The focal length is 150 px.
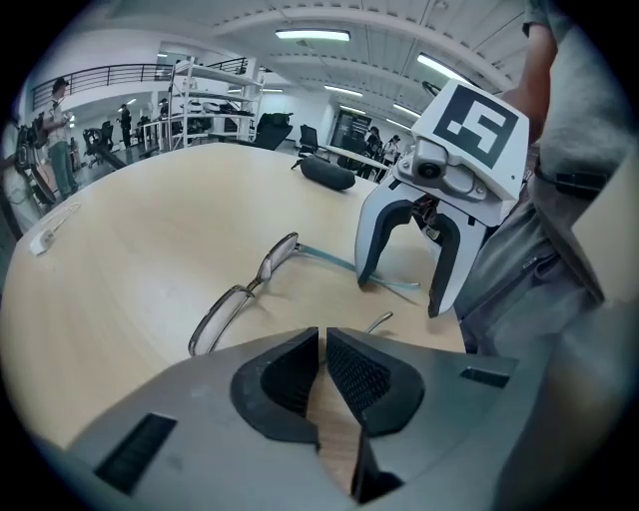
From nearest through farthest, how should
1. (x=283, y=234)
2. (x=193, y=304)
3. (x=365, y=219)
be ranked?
1. (x=193, y=304)
2. (x=365, y=219)
3. (x=283, y=234)

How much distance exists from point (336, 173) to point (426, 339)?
1.110 ft

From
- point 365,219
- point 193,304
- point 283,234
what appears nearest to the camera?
point 193,304

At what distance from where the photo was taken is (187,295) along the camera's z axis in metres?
0.096

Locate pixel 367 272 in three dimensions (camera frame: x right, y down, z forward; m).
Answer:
(0.045, 0.017, 0.141)

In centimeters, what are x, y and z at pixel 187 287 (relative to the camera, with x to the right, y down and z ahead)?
(-11.3, 2.8, 10.1)

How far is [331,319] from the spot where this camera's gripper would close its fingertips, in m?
0.011

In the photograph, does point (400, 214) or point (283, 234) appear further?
point (283, 234)

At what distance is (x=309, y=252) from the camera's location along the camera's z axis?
164 millimetres

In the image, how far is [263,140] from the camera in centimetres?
124.3

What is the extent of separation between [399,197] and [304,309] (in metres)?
0.130

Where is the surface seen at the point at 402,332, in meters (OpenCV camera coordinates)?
(0.077, 0.074, 0.123)

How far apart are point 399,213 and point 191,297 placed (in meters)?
0.201

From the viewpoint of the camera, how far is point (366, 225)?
138 millimetres

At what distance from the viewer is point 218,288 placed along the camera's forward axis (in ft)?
0.362

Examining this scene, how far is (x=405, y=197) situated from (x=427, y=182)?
0.077 feet

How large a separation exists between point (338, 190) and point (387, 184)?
233mm

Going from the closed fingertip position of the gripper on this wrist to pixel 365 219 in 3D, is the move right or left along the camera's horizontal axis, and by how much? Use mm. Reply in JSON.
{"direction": "right", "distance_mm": 35}

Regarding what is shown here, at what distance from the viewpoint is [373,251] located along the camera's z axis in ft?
0.452

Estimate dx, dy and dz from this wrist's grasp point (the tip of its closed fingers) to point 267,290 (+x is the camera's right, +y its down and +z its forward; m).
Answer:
(-0.054, -0.023, 0.011)

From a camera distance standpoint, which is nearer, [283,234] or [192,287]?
[192,287]

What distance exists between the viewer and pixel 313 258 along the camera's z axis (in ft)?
0.530

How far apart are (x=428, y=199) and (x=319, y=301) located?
0.457ft

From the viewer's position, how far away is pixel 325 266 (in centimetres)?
15.8

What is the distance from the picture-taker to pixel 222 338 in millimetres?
87
